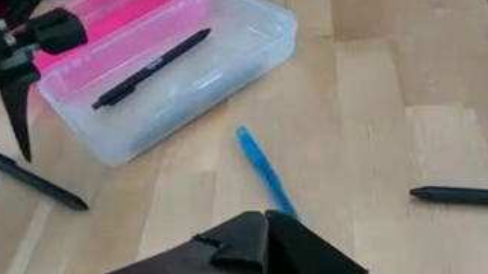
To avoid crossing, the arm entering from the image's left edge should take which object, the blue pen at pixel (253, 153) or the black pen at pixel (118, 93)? The black pen.
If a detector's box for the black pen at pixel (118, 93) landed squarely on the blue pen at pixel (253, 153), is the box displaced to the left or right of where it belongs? Right.
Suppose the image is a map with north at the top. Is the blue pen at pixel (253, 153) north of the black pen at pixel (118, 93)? No.
